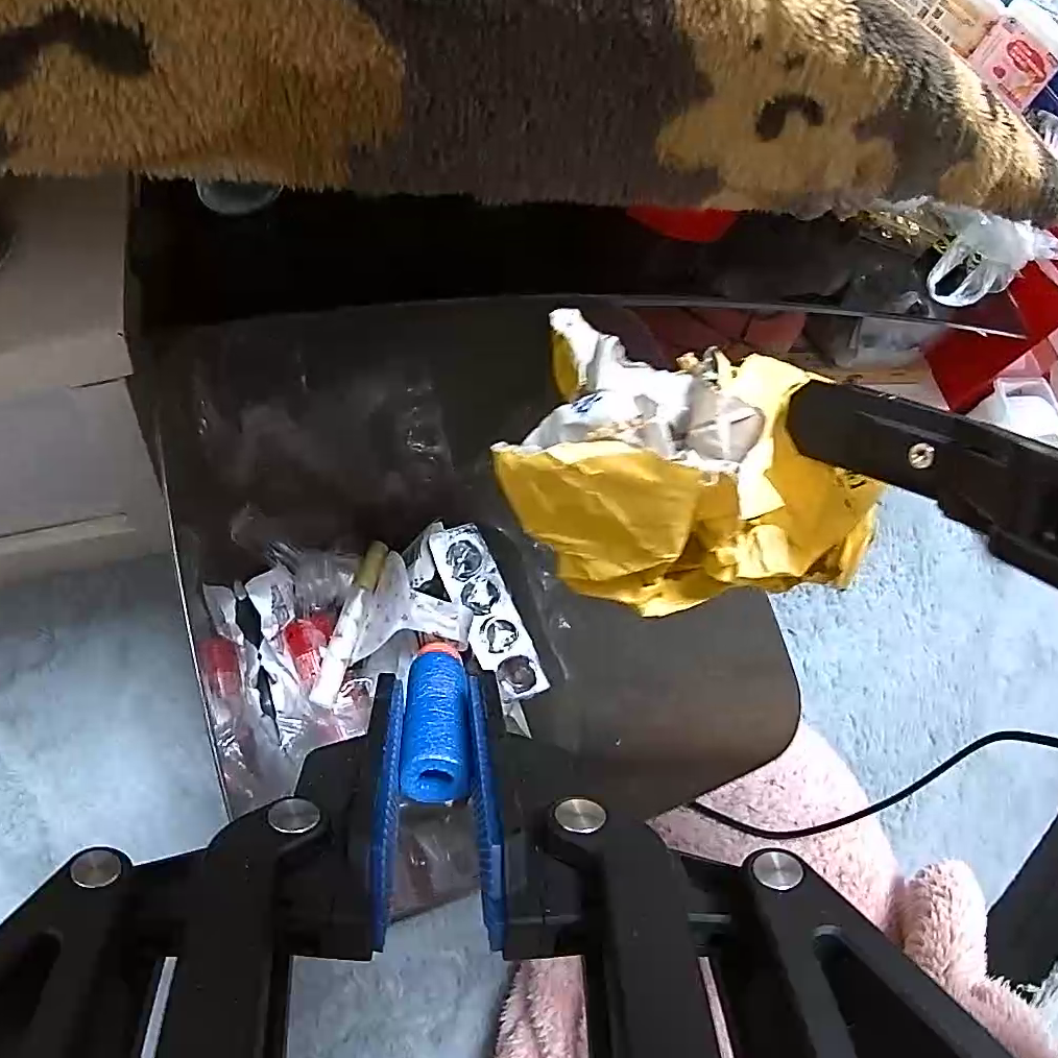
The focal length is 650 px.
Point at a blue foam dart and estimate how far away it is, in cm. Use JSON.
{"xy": [434, 727], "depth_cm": 10.4}
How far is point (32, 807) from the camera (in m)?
0.317
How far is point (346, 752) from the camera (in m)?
0.094
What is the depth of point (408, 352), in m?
0.240
